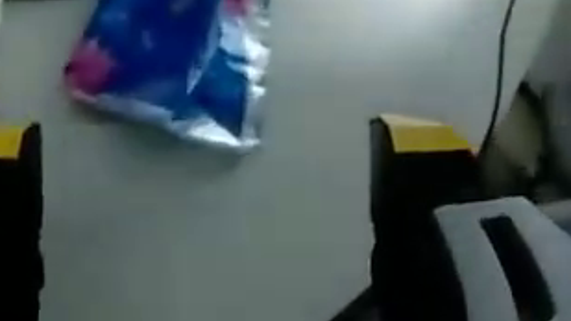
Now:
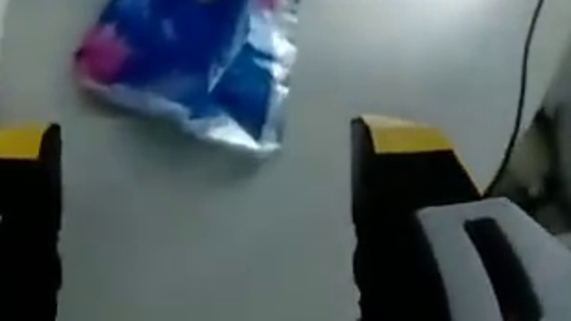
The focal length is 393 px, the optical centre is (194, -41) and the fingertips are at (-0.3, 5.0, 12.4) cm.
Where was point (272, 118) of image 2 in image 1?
[250, 117]
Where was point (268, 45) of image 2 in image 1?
[241, 48]
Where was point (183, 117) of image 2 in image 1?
[166, 119]
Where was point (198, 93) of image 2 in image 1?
[179, 96]
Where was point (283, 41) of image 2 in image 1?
[256, 44]
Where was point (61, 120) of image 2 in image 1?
[43, 121]
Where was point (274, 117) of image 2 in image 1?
[252, 115]
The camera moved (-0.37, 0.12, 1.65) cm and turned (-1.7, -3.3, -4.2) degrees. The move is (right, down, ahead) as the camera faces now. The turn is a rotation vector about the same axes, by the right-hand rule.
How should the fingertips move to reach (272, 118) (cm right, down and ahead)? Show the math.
Same point in image 1: (250, 117)
Lens distortion: too large to triangulate
Estimated depth ≈ 19.2 cm
Right of the camera ≈ 4.1 cm
Down from the camera ≈ 8.4 cm
From the fingertips = (right, down, depth) − fingertips = (4.1, 8.4, 19.2) − (-0.3, 5.0, 12.4) = (4.4, 3.4, 6.8) cm
Would closing now pinch that exact spot? no
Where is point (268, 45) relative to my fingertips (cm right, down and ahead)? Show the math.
Same point in image 1: (241, 48)
Lens distortion: too large to triangulate
Estimated depth ≈ 22.3 cm
Right of the camera ≈ 4.3 cm
Down from the camera ≈ 5.0 cm
From the fingertips = (right, down, depth) − fingertips = (4.3, 5.0, 22.3) − (-0.3, 5.0, 12.4) = (4.6, 0.0, 9.9) cm
Would closing now pinch that exact spot? no
